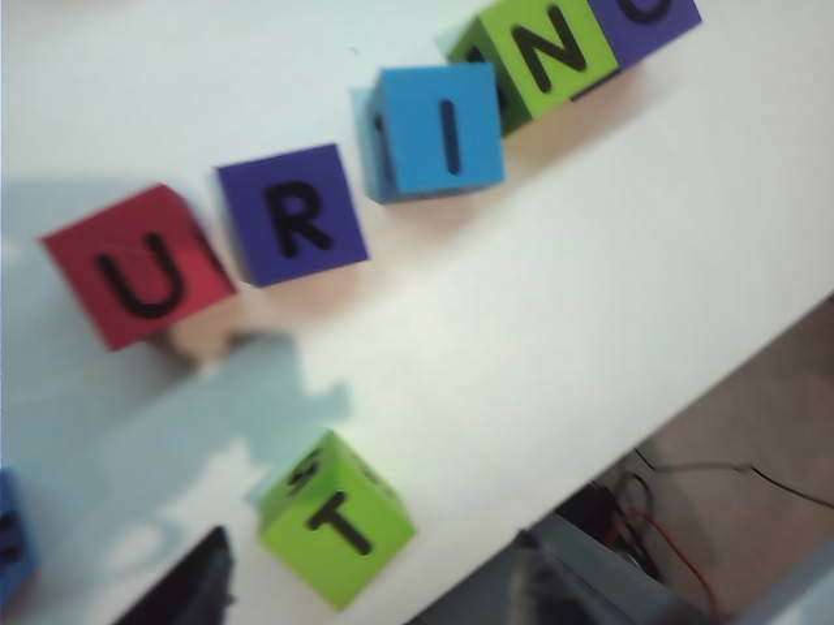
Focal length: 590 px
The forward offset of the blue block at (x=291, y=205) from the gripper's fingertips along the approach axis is 0.17 m.
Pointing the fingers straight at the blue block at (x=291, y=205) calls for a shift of 0.05 m to the left and 0.00 m up.
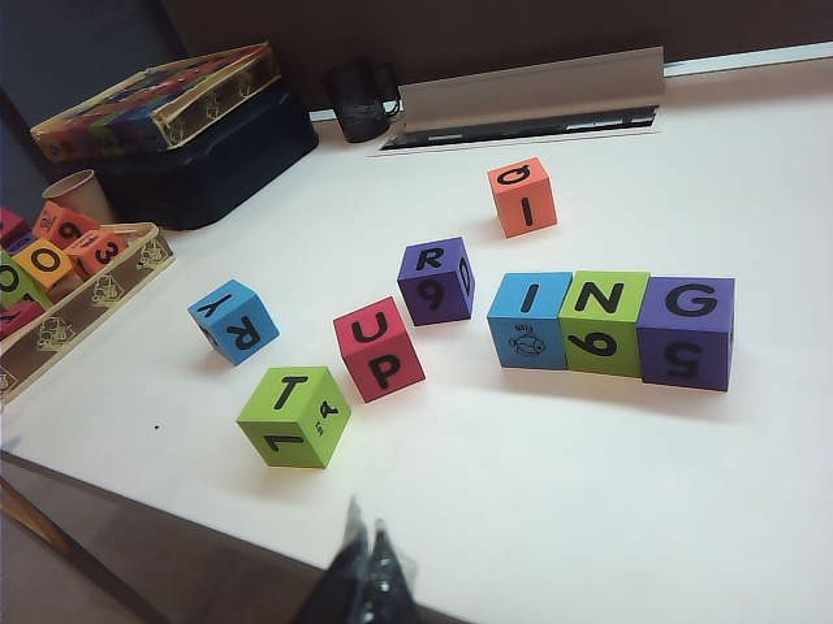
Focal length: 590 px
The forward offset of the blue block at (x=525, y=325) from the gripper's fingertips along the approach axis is 0.28 m.
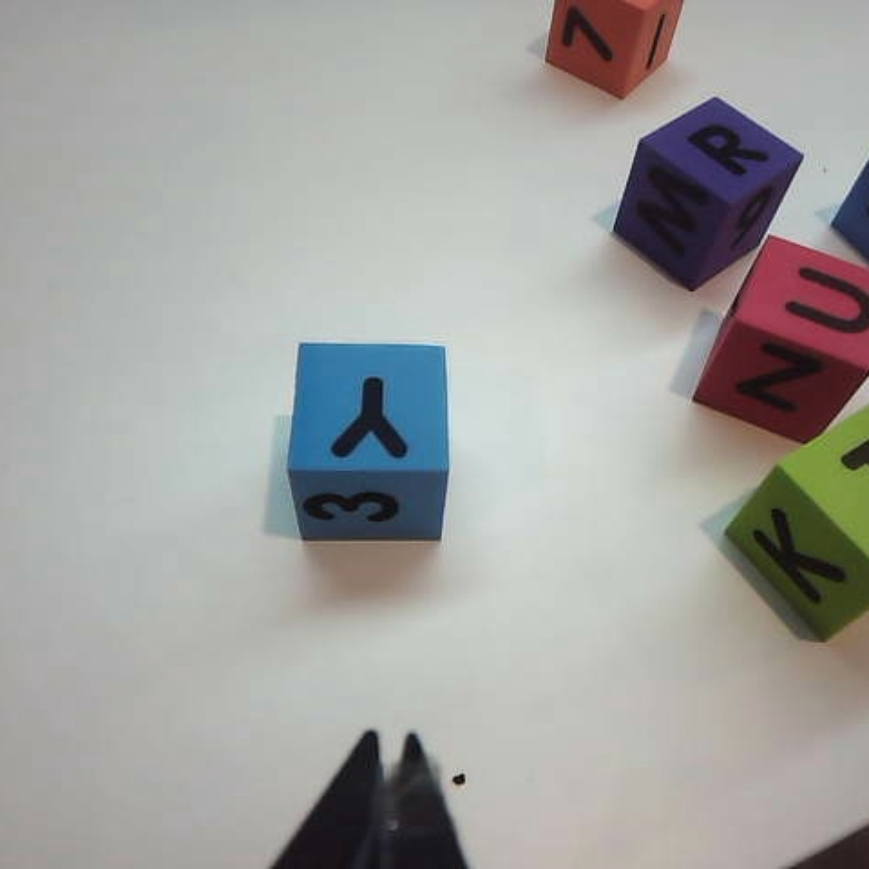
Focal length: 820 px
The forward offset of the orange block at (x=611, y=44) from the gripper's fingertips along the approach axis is 0.41 m.
